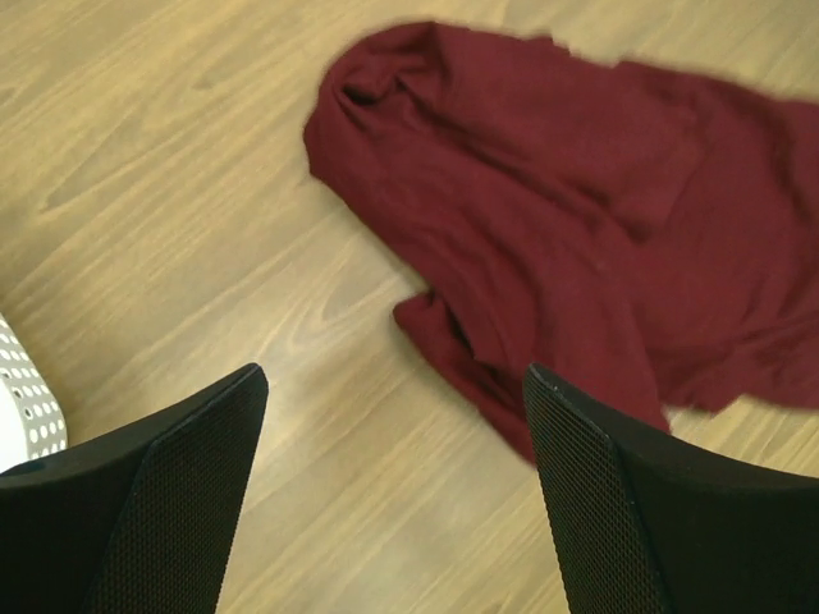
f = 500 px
Input: Is the maroon t-shirt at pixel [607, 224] positioned less than 34 cm from the arm's fingertips?
Output: Yes.
